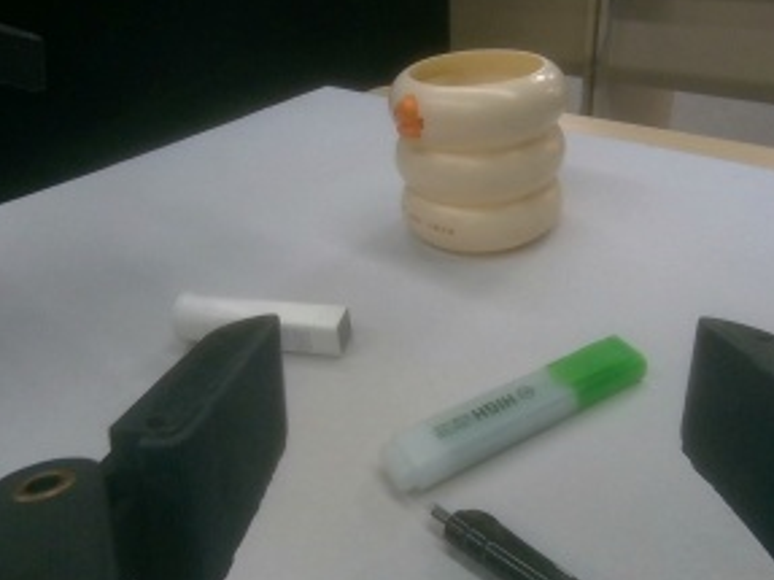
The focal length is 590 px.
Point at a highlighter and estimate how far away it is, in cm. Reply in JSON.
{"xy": [467, 432], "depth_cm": 22.7}
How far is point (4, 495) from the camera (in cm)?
6.0
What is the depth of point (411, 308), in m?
0.320
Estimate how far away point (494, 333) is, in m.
0.297
